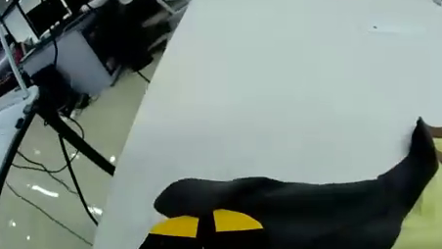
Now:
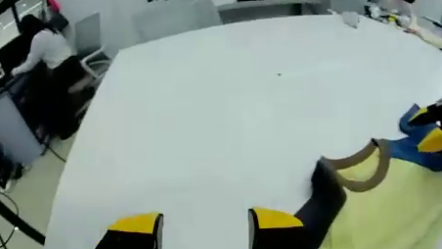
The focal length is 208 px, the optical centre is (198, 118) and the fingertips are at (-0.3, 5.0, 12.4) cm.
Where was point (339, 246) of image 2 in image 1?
[425, 215]
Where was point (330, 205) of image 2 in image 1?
[422, 170]
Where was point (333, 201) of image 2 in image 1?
[426, 167]
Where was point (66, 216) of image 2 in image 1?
[141, 146]
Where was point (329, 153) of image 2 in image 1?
[423, 117]
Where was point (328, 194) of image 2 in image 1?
[422, 159]
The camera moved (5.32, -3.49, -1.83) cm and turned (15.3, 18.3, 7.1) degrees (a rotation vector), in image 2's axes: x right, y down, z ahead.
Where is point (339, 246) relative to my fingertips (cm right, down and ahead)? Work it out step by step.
Same point in image 1: (425, 215)
Lens distortion: too large to triangulate
Estimated depth: about 15.0 cm
Right of the camera: about 15.1 cm
Down from the camera: about 13.7 cm
From the fingertips = (right, down, depth) - fingertips = (15.1, 13.7, 15.0) - (-0.3, 5.0, 12.4) = (15.4, 8.7, 2.6) cm
Would closing now pinch that exact spot? no
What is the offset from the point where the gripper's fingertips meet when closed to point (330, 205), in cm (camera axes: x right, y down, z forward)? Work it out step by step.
Same point in image 1: (422, 170)
Lens distortion: too large to triangulate
Estimated depth: about 17.5 cm
Right of the camera: about 14.1 cm
Down from the camera: about 9.3 cm
From the fingertips = (right, down, depth) - fingertips = (14.1, 9.3, 17.5) - (-0.3, 5.0, 12.4) = (14.4, 4.3, 5.1) cm
Would closing now pinch that exact spot? no
